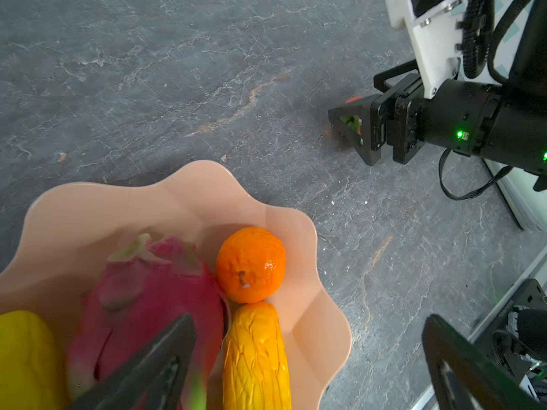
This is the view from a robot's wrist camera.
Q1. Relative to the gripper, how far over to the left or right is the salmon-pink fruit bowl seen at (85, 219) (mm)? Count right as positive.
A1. -155

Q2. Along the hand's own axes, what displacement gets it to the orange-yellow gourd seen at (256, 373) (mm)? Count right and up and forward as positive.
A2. [-34, -85, 30]

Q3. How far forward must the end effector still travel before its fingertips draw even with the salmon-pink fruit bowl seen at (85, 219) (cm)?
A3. 7.9

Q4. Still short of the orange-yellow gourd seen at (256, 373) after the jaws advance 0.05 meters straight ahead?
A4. No.

